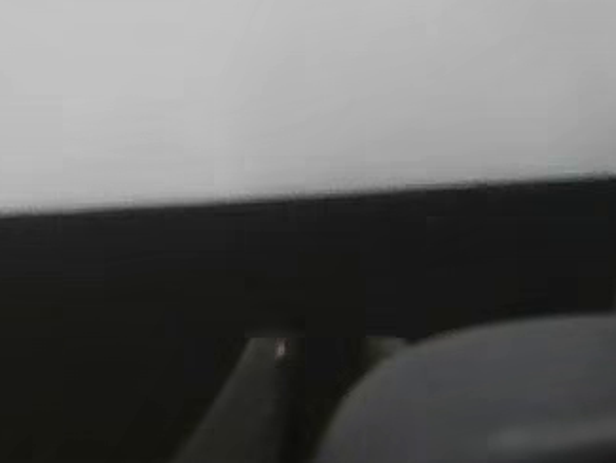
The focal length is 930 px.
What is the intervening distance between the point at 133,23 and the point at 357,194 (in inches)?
3.09

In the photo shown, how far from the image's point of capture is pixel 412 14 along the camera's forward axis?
0.239m

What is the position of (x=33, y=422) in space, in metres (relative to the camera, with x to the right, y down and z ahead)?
(-0.058, 0.040, 0.200)

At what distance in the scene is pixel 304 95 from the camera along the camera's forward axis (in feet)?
0.835

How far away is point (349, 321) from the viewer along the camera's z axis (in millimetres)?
217

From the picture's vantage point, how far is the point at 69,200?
0.281m

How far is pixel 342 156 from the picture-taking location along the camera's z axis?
0.263m

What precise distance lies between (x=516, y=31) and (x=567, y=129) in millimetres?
32

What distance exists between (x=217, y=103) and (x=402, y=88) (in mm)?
52

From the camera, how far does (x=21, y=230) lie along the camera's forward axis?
0.897ft

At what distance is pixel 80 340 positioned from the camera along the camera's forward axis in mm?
223

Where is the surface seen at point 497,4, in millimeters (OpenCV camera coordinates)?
(49, -58, 235)

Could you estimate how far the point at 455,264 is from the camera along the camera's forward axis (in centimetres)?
23.1

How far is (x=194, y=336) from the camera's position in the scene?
21.9cm

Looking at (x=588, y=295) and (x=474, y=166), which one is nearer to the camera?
(x=588, y=295)

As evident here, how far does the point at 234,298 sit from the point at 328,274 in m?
0.024

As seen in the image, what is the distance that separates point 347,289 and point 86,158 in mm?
94

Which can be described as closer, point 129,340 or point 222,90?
point 129,340

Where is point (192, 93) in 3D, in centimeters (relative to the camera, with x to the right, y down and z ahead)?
(-3.2, -3.8, 25.8)
